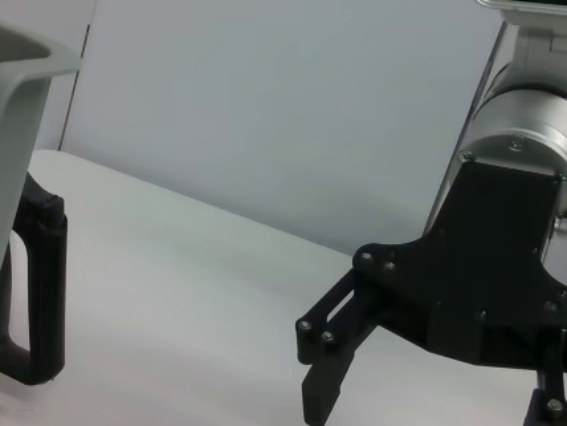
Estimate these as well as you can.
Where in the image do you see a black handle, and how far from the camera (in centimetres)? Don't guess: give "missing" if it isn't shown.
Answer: (33, 280), 36.7 centimetres
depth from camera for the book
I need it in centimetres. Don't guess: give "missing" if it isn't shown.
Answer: missing
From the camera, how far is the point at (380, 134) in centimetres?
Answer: 76.1 centimetres.
